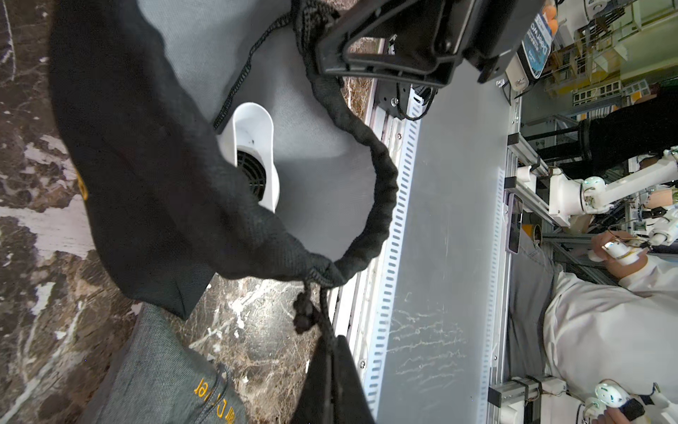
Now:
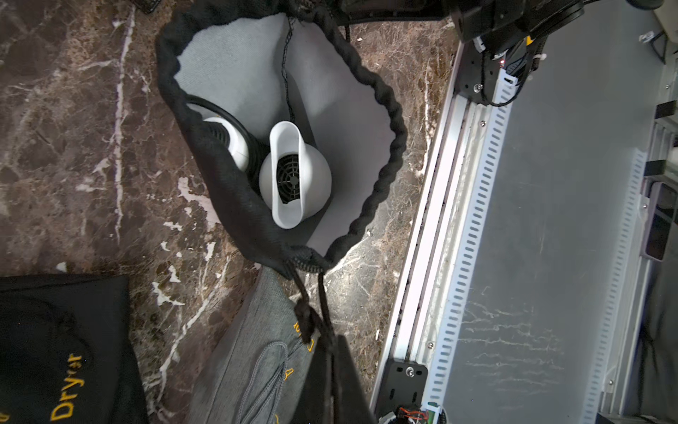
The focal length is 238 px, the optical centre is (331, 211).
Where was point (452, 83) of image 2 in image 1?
[372, 95]
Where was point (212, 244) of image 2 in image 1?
[48, 286]
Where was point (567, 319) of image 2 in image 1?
[466, 311]
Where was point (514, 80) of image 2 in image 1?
[421, 100]
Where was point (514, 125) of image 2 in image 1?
[423, 141]
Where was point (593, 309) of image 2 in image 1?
[481, 298]
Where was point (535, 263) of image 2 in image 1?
[443, 264]
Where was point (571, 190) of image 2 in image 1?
[463, 200]
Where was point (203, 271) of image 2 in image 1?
[28, 333]
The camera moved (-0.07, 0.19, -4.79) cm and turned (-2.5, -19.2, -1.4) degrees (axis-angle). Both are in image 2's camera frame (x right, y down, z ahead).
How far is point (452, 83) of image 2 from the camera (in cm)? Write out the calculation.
Match in image 1: (372, 95)
Lens distortion: small, but non-square pixels can throw off triangulation
Estimated depth ≈ 39.1 cm
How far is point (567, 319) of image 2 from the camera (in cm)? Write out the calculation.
Match in image 1: (466, 311)
Lens distortion: small
Corrected for the turn = (466, 311) rotated by (2.5, 19.2, 1.4) degrees = (594, 333)
Disparity in x = 594 − 567 = 27 px
Pixels from centre = 594 − 331 = 263 px
Depth = (focal length × move right − pixels from centre × move ahead) ÷ disparity = (238 × (-0.07) − 263 × (-4.79)) ÷ 27 = (-16.66 − (-1259.77)) ÷ 27 = 1243.11 ÷ 27 = 46.0 cm
